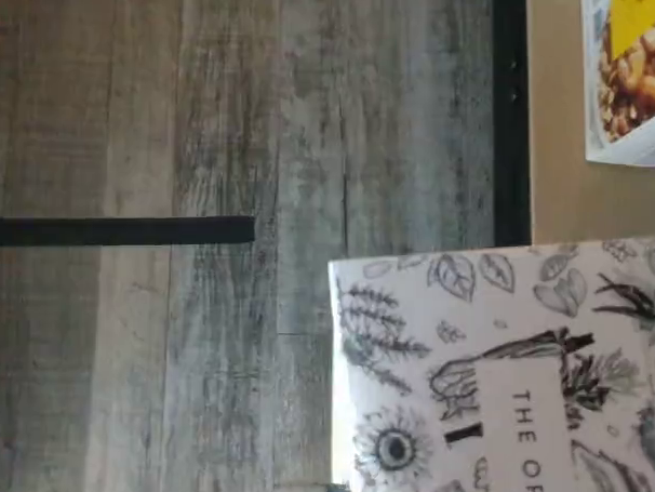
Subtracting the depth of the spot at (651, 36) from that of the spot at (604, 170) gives 7.5 centimetres.
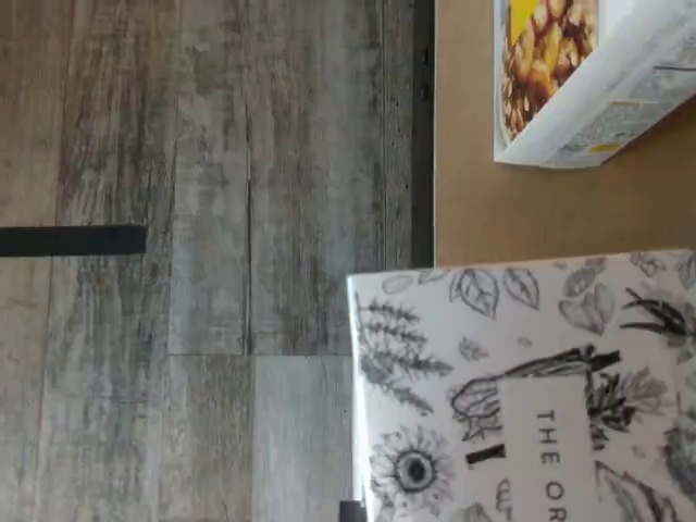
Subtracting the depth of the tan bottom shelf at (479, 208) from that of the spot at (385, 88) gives 8.7 centimetres.
